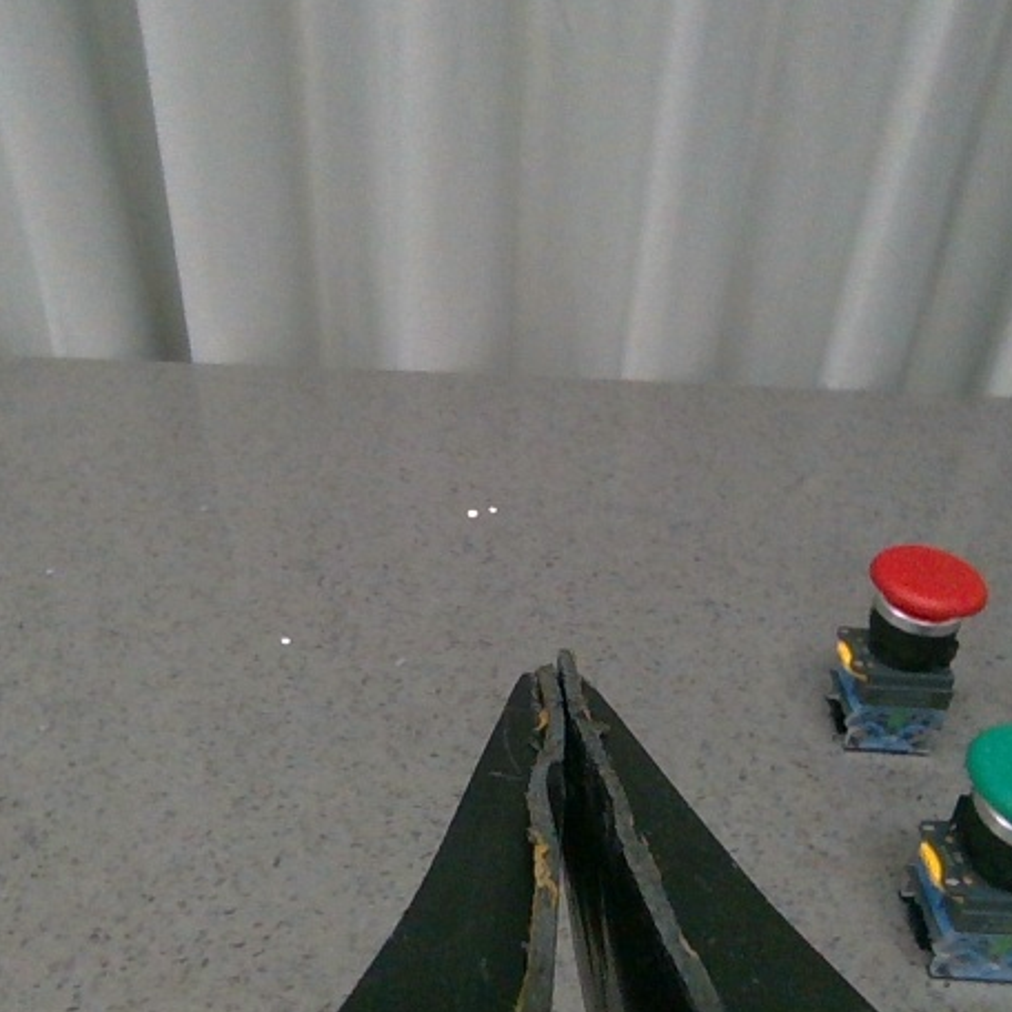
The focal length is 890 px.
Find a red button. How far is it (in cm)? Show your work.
Position in the image: (924, 580)
Endpoints: (875, 584), (984, 584)
Apparent span = 984 − 875 = 109 px
Actual span ≈ 3.7 cm
Distance = focal length × actual span ÷ apparent span = 890 × 3.7 ÷ 109 = 30.2 cm
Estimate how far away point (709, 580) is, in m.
0.433
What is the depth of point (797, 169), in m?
0.568
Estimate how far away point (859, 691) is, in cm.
32.7
